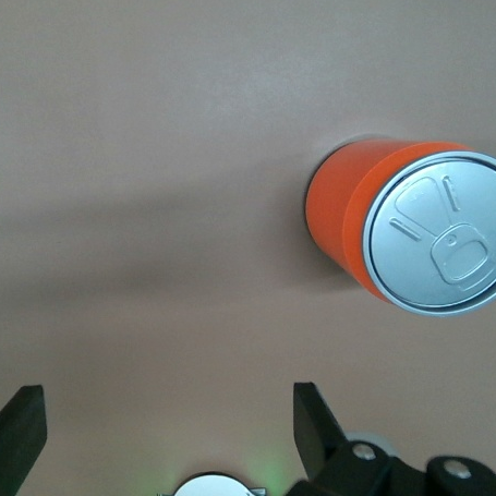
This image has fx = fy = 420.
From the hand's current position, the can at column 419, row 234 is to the right.
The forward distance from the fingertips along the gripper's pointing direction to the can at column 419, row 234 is 24.3 centimeters.
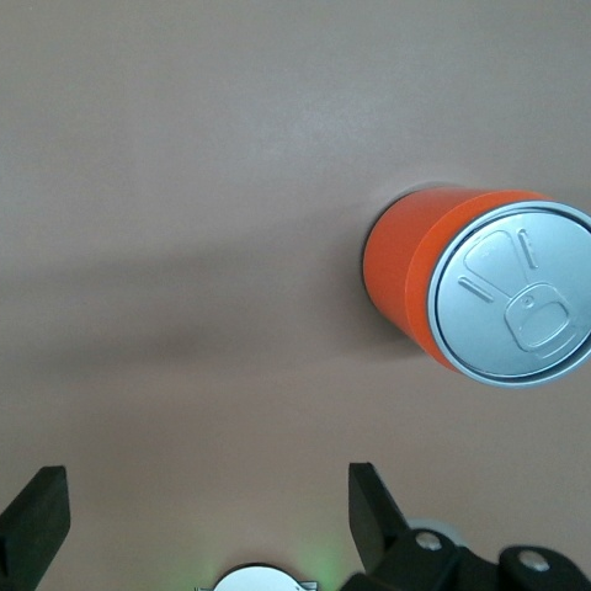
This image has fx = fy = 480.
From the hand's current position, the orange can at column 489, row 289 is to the right.
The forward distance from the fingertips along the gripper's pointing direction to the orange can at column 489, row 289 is 24.3 centimeters.
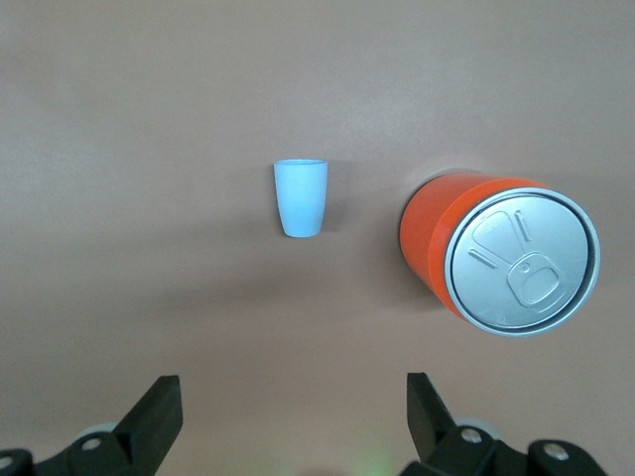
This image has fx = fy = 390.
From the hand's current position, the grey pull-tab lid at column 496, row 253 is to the right.
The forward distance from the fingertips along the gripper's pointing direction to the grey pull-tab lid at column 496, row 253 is 24.0 centimeters.
